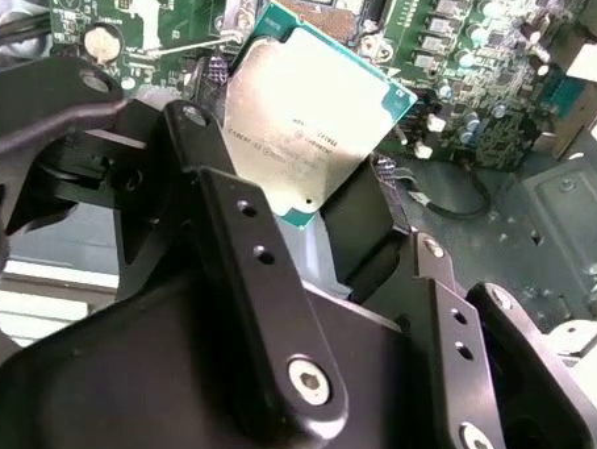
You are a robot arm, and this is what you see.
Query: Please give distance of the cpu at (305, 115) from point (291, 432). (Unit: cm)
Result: 9.9
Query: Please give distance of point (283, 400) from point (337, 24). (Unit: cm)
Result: 26.5
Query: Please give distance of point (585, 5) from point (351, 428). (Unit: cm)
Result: 30.1
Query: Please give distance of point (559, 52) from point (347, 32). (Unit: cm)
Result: 11.7
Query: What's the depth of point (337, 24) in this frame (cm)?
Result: 29.2
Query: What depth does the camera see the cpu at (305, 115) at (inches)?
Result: 5.7
